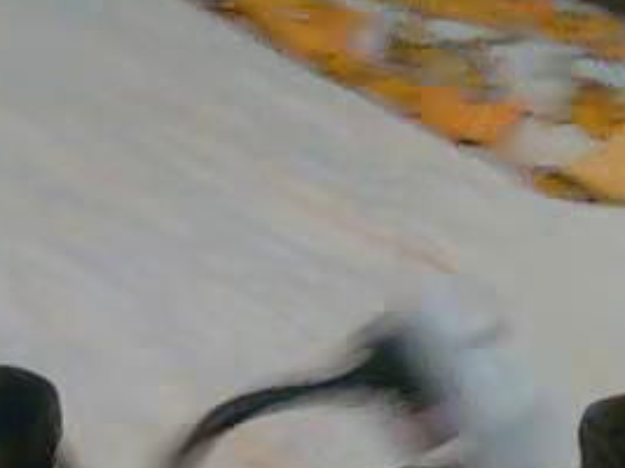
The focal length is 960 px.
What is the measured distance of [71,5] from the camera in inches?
36.16

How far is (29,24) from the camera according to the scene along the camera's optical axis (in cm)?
84.5

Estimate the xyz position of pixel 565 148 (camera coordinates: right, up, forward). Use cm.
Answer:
(23.4, 7.8, 91.8)

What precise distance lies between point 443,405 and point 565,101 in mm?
851

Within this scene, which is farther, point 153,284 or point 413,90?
point 413,90

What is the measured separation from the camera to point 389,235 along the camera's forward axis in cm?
66.7

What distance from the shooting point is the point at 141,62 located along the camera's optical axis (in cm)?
84.4

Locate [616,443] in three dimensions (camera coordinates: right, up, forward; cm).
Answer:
(3.1, -2.1, 9.7)

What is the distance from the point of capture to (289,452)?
42.1 centimetres

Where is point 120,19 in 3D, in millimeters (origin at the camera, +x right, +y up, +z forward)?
(-185, 205, 924)

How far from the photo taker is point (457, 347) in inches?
10.15

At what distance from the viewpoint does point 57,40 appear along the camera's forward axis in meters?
0.832

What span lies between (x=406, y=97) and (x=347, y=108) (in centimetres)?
7.8

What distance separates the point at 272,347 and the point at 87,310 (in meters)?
0.098

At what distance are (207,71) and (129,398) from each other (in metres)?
0.498

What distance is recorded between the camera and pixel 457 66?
1.058 meters

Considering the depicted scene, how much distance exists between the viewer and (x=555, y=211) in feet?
2.649

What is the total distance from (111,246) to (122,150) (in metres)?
0.137

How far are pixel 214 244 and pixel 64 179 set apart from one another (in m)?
0.107
